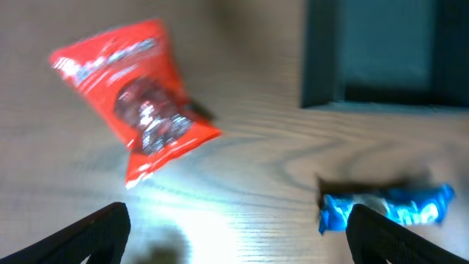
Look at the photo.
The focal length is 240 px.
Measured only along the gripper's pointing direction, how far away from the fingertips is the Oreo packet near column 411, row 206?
About 155 millimetres.
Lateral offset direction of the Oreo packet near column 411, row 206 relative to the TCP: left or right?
Right, I think.
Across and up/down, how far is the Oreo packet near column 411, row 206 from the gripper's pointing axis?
It's 221 millimetres right and 141 millimetres down.
